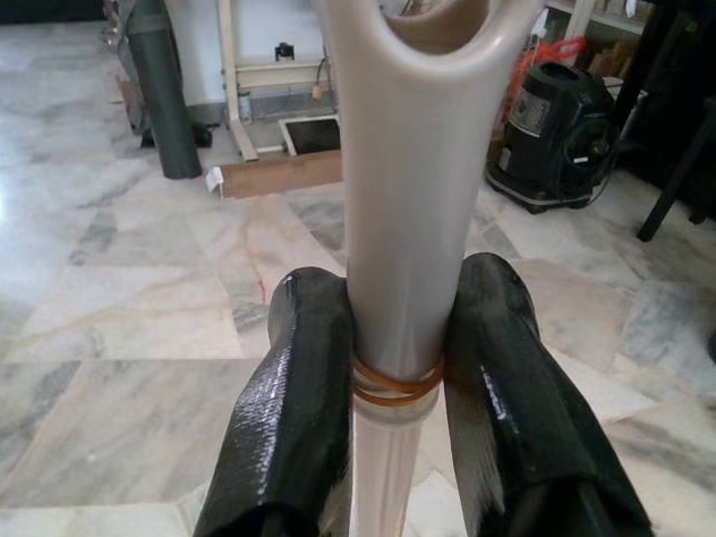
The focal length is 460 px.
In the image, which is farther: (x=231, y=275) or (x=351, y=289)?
(x=231, y=275)

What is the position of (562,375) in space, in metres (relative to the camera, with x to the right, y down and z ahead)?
(0.032, 0.017, 0.071)

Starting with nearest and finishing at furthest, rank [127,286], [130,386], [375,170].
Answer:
[375,170], [130,386], [127,286]

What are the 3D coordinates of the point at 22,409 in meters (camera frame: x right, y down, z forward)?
(-0.674, 0.283, 0.926)

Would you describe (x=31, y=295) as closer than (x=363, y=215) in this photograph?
No

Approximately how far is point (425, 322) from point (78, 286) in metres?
1.325

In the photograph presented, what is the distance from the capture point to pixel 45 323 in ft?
3.576

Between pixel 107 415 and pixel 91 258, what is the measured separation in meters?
0.523

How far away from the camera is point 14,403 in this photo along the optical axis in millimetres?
933

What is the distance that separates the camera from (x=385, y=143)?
0.203 ft

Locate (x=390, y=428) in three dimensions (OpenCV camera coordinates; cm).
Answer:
(0.8, 3.7, 10.5)

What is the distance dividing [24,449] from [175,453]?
279 mm

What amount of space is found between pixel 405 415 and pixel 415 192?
5.6 cm

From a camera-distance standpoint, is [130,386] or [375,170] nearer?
[375,170]

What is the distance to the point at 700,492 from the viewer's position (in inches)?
34.39

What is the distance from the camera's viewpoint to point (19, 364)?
1.004 meters

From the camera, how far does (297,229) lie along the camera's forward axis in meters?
1.404

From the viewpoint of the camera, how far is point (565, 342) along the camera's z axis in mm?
1127

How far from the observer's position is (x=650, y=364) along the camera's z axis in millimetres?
1092

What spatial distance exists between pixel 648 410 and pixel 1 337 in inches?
57.52

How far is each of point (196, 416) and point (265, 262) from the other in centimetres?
48.1

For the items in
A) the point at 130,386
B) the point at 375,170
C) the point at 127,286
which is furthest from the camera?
the point at 127,286

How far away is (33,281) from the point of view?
3.905 ft
